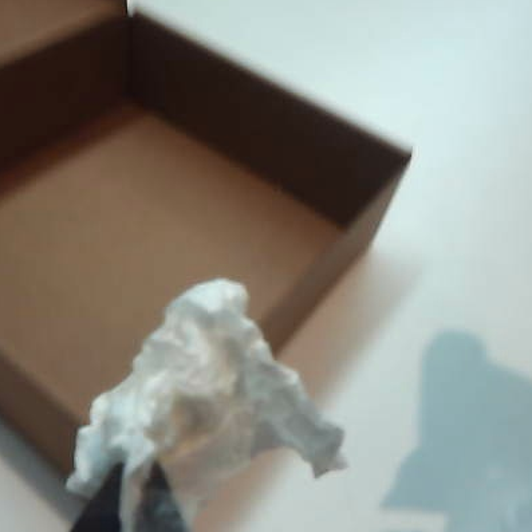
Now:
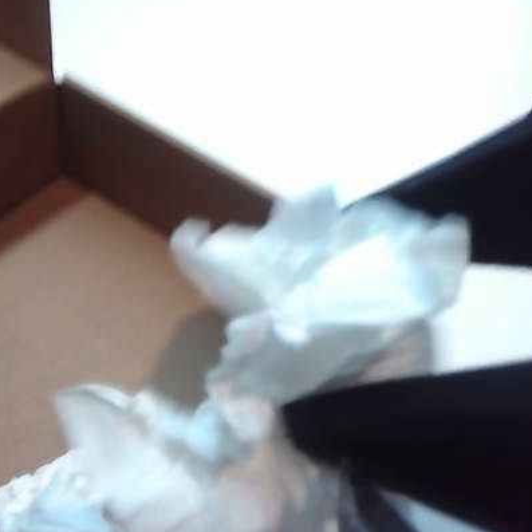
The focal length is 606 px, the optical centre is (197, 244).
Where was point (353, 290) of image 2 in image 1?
moved
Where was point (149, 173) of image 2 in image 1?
[198, 86]
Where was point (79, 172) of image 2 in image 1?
[142, 94]
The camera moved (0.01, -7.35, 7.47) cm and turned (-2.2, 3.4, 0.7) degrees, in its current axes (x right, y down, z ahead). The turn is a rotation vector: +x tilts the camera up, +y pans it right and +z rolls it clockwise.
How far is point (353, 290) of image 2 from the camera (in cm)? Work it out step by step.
Same point in image 1: it moved, so can't triangulate
Depth by eye: about 11.6 cm
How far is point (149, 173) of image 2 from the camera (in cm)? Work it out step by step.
Same point in image 1: (198, 86)
Lens distortion: small
Corrected for the turn = (198, 86) rotated by (2.2, -3.4, -0.7) degrees = (160, 61)
Disparity in y = 61 - 173 = -112 px
Pixels from centre = 61 - 244 = -183 px
Depth = (focal length * move down - pixels from centre * move ahead) / disparity = (606 * (-7.35) - (-183) * 7.47) / (-112) = (-4454.1 - (-1367.01)) / (-112) = -3087.09 / (-112) = 27.6 cm
